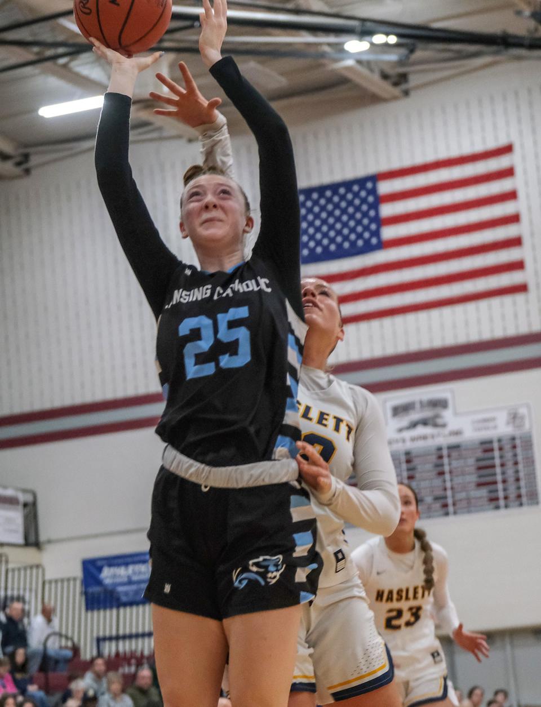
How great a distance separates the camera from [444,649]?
15.6 m

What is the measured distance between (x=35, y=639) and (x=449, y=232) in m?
9.28

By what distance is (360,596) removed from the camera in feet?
14.0

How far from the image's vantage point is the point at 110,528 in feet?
57.5

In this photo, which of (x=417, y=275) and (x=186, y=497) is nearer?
(x=186, y=497)

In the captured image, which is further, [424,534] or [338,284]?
[338,284]

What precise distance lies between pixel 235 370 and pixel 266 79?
14.7 m

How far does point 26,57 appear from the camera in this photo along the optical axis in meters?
15.1

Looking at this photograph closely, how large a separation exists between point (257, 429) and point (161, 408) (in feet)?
48.6

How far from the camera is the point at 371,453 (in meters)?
4.02

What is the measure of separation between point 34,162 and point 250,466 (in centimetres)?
1758

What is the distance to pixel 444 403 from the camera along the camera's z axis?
628 inches

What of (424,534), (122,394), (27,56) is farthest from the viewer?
(122,394)

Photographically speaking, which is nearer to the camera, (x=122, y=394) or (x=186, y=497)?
(x=186, y=497)

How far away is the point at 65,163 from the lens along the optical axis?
19078mm

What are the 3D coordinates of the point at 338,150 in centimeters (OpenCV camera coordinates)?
(119, -354, 1714)

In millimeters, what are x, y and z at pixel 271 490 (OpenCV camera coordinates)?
(4, 389, 2789)

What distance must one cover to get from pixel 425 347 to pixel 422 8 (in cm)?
537

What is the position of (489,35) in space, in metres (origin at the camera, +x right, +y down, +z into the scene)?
(3.26, -4.74, 14.66)

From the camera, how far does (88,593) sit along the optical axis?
17.3 metres

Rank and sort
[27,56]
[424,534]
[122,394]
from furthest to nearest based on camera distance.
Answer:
[122,394]
[27,56]
[424,534]

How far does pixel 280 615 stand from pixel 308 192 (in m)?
14.8

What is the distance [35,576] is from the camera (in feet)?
58.2
